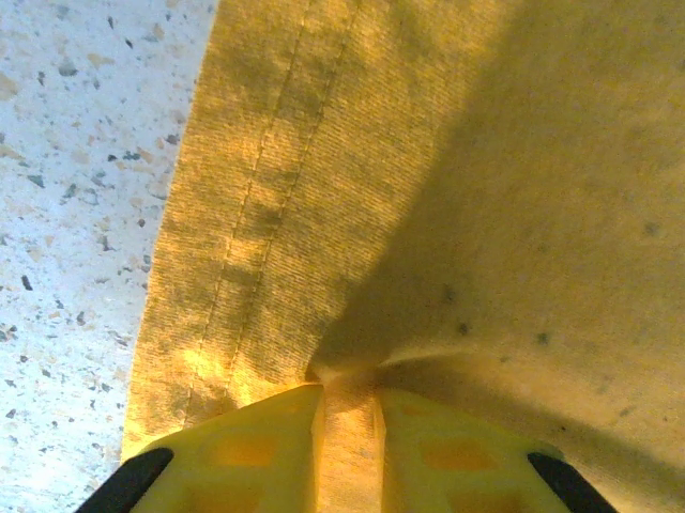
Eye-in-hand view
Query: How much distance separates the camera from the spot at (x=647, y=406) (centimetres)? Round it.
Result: Approximately 9 centimetres.
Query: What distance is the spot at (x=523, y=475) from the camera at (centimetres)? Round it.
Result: Somewhere near 6 centimetres.
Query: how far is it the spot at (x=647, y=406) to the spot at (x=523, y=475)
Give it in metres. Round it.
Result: Estimated: 0.05 metres.
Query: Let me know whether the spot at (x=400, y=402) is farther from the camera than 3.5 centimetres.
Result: yes
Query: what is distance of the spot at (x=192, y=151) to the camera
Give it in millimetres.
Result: Looks like 76 millimetres.
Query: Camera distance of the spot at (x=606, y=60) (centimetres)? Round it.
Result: It's roughly 7 centimetres from the lens.
